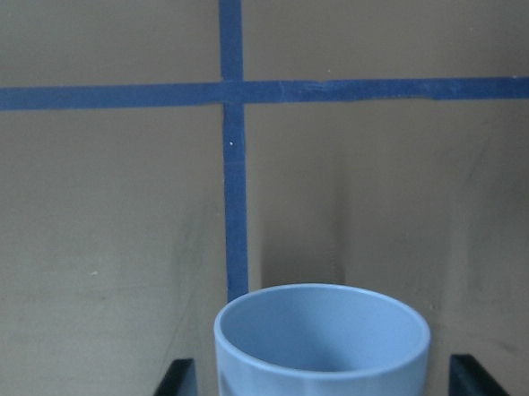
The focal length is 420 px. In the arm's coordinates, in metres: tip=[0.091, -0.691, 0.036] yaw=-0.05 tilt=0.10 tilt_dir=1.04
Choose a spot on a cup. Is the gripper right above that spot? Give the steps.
Cup: at (316, 356)
Where the gripper would land: (319, 365)
Error right in the picture: about 0.001 m
Error up in the picture: about -0.003 m
Picture right, in the arm's axes = (cos(yaw), sin(yaw)) = (cos(-0.05), sin(-0.05)) = (0.999, -0.050)
Picture up, in the arm's axes = (-sin(yaw), cos(yaw)) = (0.050, 0.999)
Move = error right * picture right + error up * picture up = 0.001 * (0.999, -0.050) + (-0.003) * (0.050, 0.999) = (0.001, -0.003) m
Target = tip + move = (0.091, -0.691) + (0.001, -0.003) = (0.092, -0.694) m
Distance to move = sqrt(0.001^2 + (-0.003)^2) = 0.003 m
Lined up (within 0.02 m)? 0.003 < 0.02, so yes
